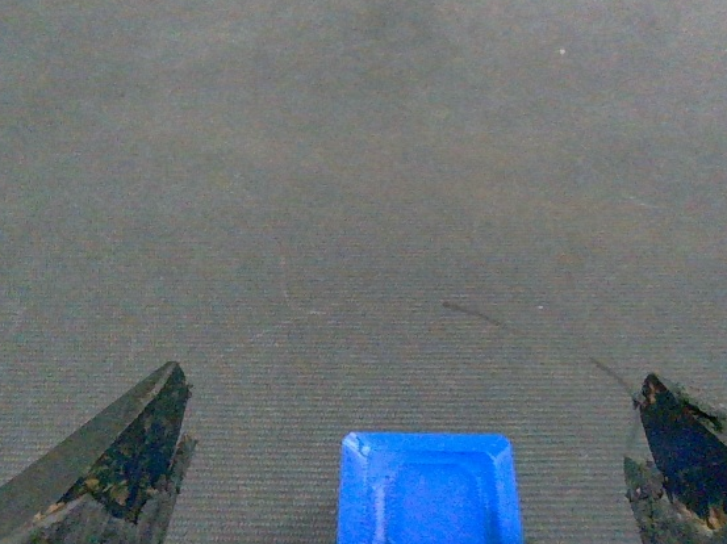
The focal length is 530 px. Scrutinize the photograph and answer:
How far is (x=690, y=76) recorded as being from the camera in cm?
38.2

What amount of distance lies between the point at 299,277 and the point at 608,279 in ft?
0.50

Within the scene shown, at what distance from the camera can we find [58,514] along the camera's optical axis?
0.07 m

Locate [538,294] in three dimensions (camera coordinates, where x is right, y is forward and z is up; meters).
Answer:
(0.084, 0.253, -0.011)

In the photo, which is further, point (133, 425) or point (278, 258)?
point (278, 258)

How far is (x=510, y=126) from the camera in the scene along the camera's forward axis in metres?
0.34

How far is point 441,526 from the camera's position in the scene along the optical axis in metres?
0.11

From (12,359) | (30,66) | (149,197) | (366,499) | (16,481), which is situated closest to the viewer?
(16,481)

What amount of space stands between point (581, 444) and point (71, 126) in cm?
35.3

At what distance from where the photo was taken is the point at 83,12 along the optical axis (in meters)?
0.46

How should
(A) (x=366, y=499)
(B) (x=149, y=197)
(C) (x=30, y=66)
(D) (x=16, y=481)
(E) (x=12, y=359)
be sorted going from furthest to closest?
(C) (x=30, y=66) > (B) (x=149, y=197) > (E) (x=12, y=359) > (A) (x=366, y=499) > (D) (x=16, y=481)

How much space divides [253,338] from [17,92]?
0.29m

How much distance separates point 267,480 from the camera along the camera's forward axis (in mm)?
203

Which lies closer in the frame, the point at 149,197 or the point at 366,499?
the point at 366,499

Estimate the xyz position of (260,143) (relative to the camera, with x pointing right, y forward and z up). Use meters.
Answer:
(-0.064, 0.334, 0.080)

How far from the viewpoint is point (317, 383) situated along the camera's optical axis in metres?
0.23

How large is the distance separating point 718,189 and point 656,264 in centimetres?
7.9

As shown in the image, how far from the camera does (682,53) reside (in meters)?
0.40

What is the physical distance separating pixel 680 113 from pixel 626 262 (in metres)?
0.15

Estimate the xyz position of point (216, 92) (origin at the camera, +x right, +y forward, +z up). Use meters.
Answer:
(-0.103, 0.374, 0.126)

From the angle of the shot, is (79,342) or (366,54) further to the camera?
(366,54)

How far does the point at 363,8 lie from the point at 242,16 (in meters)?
0.10

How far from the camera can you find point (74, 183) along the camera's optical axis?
315mm
